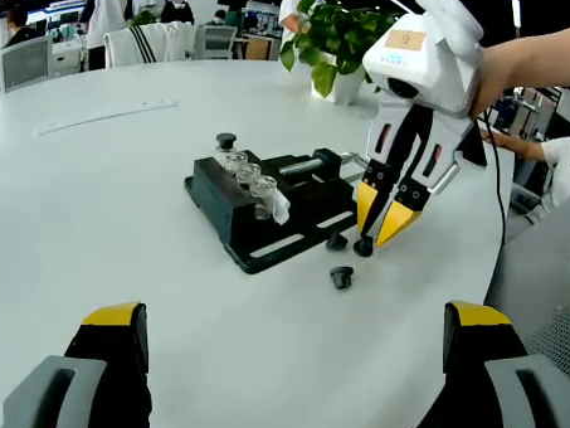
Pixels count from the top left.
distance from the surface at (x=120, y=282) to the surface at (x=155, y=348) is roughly 5.9 centimeters
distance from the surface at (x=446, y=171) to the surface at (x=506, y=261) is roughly 20.2 centimeters
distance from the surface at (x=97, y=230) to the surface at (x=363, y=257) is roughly 24.0 centimeters
